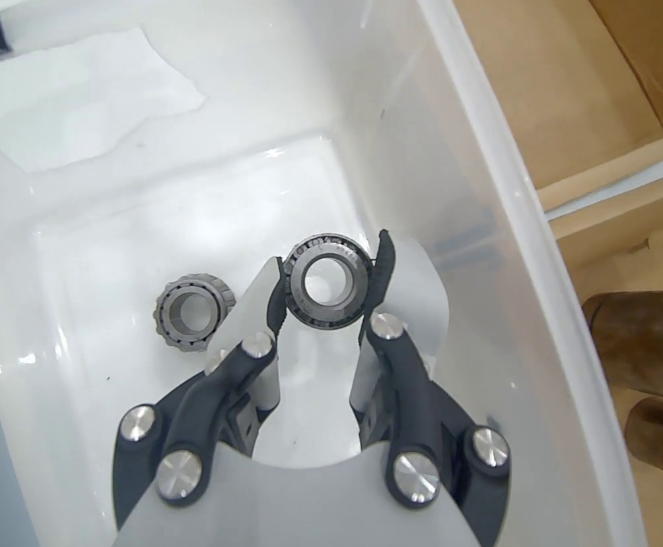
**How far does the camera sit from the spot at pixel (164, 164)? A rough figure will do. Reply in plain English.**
It's about 15cm away.

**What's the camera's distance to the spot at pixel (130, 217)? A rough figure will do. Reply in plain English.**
Estimated at 16cm.

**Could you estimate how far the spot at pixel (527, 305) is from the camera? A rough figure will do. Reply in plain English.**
Its depth is about 8cm.

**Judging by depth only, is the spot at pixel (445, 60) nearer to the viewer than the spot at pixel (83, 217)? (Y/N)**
Y

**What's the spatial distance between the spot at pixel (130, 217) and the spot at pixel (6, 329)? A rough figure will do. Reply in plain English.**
It comes to 9cm.

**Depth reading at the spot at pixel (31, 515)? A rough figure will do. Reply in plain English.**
It's 14cm away.

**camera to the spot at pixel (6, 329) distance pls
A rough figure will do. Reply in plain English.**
Approximately 15cm.

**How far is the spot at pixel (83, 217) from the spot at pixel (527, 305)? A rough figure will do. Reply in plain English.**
Estimated: 20cm.

